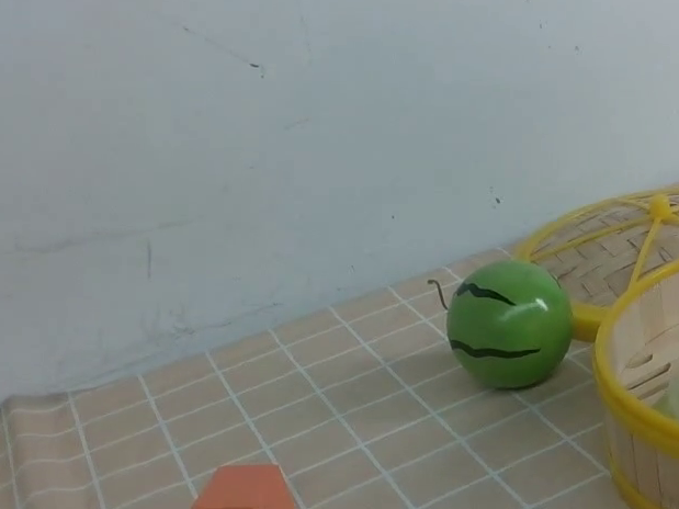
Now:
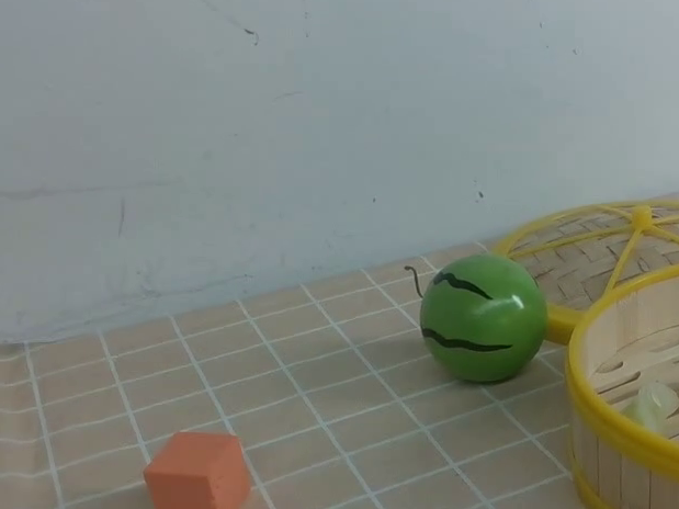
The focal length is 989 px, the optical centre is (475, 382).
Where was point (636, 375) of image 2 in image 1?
[666, 367]
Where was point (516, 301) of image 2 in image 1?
[540, 304]
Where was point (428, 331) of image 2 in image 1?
[456, 343]
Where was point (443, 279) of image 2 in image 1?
[466, 289]
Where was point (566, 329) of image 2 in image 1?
[592, 327]
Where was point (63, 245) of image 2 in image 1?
[94, 293]
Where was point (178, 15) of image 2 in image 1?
[183, 58]
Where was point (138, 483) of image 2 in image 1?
out of view
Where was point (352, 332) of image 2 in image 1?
[382, 351]
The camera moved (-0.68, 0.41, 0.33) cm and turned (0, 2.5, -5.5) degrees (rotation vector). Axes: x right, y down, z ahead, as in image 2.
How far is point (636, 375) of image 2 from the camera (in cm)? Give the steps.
Same point in image 1: (666, 367)
Lens distortion: small
Without the rotation = (666, 367) rotated by (0, -2.5, 5.5) degrees = (622, 383)
Shift in x = 622 - 636 = -14 px
Pixels from centre = 622 - 475 = 147 px
Depth = (focal length * move right - pixels from centre * move ahead) / shift = (989 * (-0.68) - 147 * 0.33) / (-14) = (-672.52 - 48.51) / (-14) = -721.03 / (-14) = 51.5 cm
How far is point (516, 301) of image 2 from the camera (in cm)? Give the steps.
Same point in image 1: (540, 304)
Lens distortion: small
Without the rotation = (540, 304) rotated by (0, -2.5, 5.5) degrees = (504, 309)
Shift in x = 504 - 516 = -12 px
Pixels from centre = 504 - 475 = 29 px
Depth = (focal length * move right - pixels from centre * move ahead) / shift = (989 * (-0.68) - 29 * 0.33) / (-12) = (-672.52 - 9.57) / (-12) = -682.09 / (-12) = 56.8 cm
